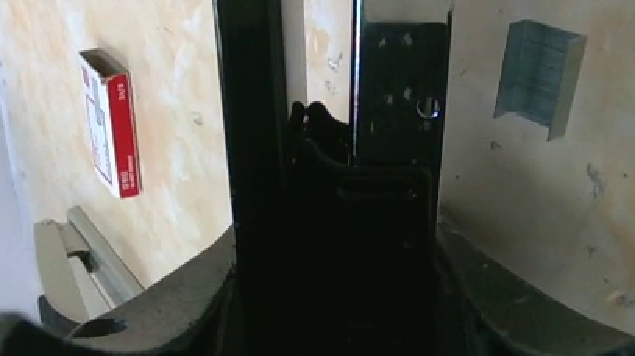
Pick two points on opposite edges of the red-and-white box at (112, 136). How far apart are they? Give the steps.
True size: about 7.4 cm
Endpoints: (103, 52), (119, 197)
Apparent size = sqrt((119 - 103)^2 + (197 - 52)^2) = 146 px
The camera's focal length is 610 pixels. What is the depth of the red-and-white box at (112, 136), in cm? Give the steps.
Distance from the camera = focal length * true size / apparent size = 610 * 7.4 / 146 = 30.9 cm
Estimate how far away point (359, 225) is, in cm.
9.3
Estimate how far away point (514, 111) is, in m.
0.121
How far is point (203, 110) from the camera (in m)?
0.235
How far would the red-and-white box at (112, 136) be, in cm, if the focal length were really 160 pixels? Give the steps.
Distance from the camera = focal length * true size / apparent size = 160 * 7.4 / 146 = 8.1 cm
